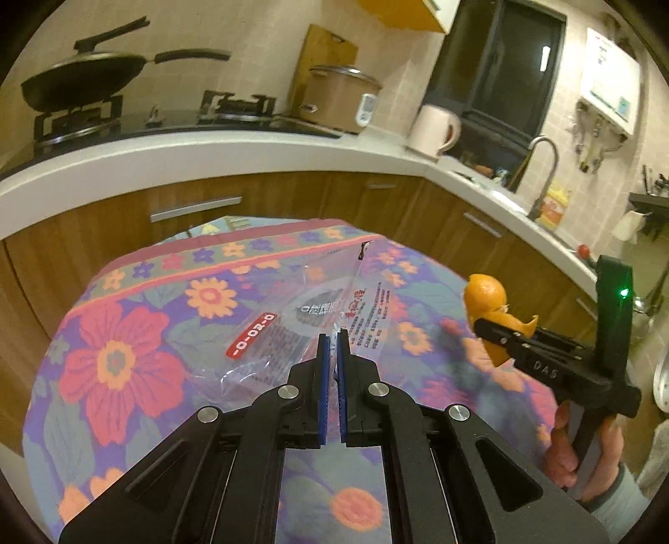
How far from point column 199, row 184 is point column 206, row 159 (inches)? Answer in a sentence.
The direct distance between point column 206, row 159 and point column 199, row 184 works out to 1.5 in.
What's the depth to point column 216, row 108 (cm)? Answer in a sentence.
Along the camera's viewing axis, point column 216, row 108 is 48.0 cm out.
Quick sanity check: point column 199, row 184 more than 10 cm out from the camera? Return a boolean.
True
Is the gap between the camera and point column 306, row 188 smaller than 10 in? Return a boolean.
False
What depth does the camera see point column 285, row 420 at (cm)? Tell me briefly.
Point column 285, row 420 is at a depth of 6.9 cm.
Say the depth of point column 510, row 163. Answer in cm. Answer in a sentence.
The distance between the lens and point column 510, row 163 is 101.8 cm.
